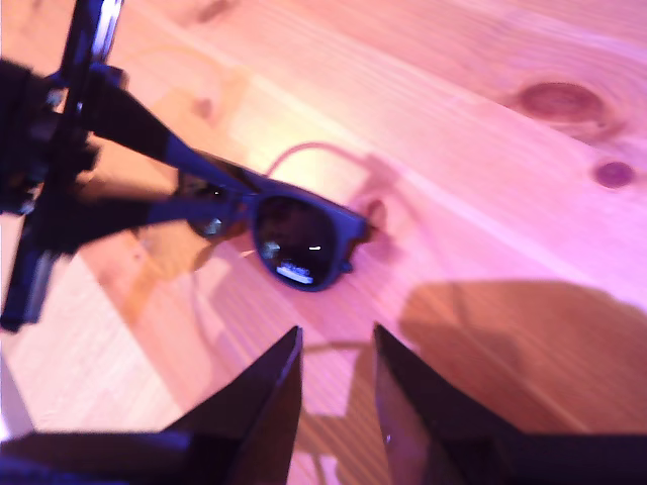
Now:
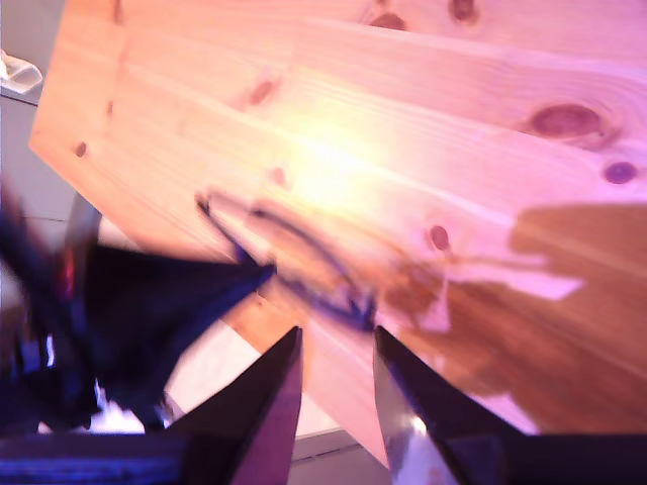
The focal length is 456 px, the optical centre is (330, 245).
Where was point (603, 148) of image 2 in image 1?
[599, 141]
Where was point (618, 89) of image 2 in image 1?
[631, 76]
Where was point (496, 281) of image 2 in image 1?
[432, 280]
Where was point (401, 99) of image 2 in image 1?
[373, 45]
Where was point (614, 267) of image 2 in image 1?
[582, 288]
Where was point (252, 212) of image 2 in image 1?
hidden
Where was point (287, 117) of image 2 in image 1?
[234, 43]
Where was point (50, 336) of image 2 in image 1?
out of view
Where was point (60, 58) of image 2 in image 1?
out of view
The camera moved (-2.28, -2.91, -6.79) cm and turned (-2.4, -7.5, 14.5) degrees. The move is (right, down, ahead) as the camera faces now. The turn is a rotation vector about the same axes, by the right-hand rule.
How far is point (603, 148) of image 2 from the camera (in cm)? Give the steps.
Same point in image 1: (599, 141)
Lens distortion: small
With the camera's turn undone = (599, 141) rotated by (2.4, 7.5, -14.5) degrees = (648, 32)
Disparity in y = 32 - 148 = -116 px
Pixels from centre = 32 - 245 = -213 px
Depth = (focal length × move down - pixels from centre × move ahead) / disparity = (456 × (-2.91) - (-213) × (-6.79)) / (-116) = (-1326.96 - 1446.27) / (-116) = -2773.23 / (-116) = 23.9 cm
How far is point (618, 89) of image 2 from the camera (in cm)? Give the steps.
Same point in image 1: (631, 76)
Lens distortion: small
With the camera's turn undone = (631, 76) rotated by (2.4, 7.5, -14.5) degrees = (669, -51)
Disparity in y = -51 - 89 = -140 px
Pixels from centre = -51 - 245 = -296 px
Depth = (focal length × move down - pixels from centre × move ahead) / disparity = (456 × (-2.91) - (-296) × (-6.79)) / (-140) = (-1326.96 - 2009.84) / (-140) = -3336.8 / (-140) = 23.8 cm
